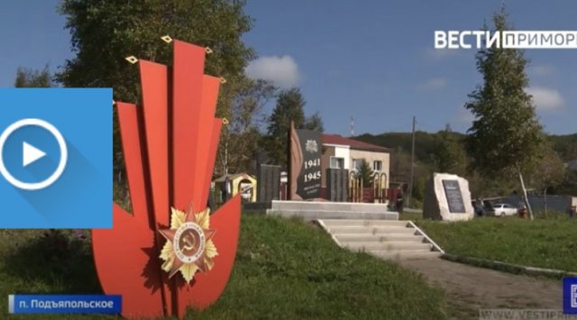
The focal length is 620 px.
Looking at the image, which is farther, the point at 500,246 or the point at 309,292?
the point at 500,246

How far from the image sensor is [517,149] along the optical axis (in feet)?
76.7

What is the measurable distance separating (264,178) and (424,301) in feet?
37.9

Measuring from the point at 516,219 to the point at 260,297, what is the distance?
15.8 metres

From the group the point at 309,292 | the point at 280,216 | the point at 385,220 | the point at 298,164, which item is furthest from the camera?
the point at 298,164

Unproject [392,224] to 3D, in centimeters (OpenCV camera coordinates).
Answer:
(267, 164, 1584)

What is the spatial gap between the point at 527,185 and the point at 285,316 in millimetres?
54594

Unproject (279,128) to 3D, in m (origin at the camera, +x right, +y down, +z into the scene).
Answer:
(-0.78, -2.60, 50.84)

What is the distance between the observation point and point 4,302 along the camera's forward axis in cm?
707

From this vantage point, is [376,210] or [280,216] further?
[376,210]

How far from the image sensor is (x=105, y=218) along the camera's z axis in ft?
19.9

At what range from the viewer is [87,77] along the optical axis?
18625 millimetres

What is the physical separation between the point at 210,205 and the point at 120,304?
10080 mm

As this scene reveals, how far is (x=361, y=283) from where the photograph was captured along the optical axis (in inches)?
337

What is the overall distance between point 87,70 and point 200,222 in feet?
43.5

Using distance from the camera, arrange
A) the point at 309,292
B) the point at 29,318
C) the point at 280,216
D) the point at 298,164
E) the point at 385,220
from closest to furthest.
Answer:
the point at 29,318 → the point at 309,292 → the point at 280,216 → the point at 385,220 → the point at 298,164

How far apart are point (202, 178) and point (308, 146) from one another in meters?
13.4

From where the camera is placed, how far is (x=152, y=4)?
16.0 meters

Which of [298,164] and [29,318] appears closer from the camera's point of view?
[29,318]

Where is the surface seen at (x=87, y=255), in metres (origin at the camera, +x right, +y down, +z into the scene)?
(-2.83, 1.35, 8.71)

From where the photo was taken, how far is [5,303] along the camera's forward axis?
276 inches

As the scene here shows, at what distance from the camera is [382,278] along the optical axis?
8.72m

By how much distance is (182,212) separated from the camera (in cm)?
673
